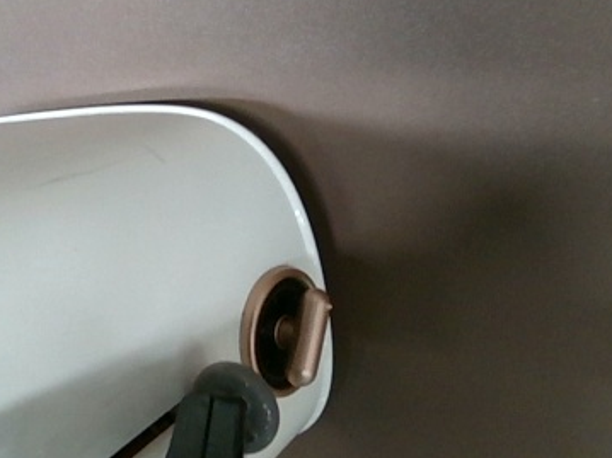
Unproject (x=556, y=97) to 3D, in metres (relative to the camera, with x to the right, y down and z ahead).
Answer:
(0.066, -0.035, 0.177)

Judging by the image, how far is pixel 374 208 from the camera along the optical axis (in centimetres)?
21.8

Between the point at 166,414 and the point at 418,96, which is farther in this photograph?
the point at 418,96

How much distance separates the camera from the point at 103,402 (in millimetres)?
146

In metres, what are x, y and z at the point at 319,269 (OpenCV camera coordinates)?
(0.004, 0.013, 0.215)

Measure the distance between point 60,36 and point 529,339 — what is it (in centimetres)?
21.7

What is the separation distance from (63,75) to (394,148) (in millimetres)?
156

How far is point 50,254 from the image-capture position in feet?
0.489

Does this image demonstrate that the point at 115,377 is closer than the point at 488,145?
Yes

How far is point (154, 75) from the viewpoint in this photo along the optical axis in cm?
24.8

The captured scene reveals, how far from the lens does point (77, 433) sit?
0.463 feet

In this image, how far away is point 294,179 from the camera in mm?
231

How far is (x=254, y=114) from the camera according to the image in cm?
23.0

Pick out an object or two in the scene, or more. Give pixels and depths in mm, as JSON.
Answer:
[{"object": "bronze ringed dial", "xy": [285, 327], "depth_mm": 199}, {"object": "small round grey toaster button", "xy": [254, 406], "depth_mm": 154}]

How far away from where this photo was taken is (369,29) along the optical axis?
0.645 ft

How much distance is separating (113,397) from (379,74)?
4.73 inches

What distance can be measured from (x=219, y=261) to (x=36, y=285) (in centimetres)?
5.4

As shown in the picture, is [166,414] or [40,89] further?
[40,89]
